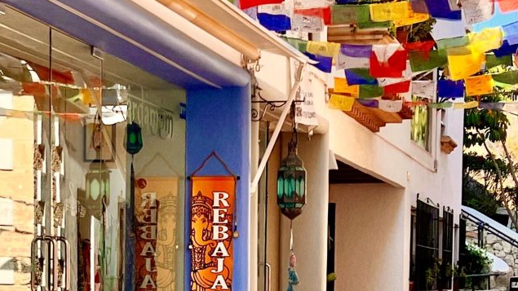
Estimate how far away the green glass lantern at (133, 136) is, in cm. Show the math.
Opposite edges: (133, 121), (133, 155)
Physical span ≈ 25.3 cm
Apparent span = 155 - 121 = 34 px
Focal length ≈ 1160 px
Depth = focal length · physical span / apparent span = 1160 · 25.3 / 34 = 863.2 cm
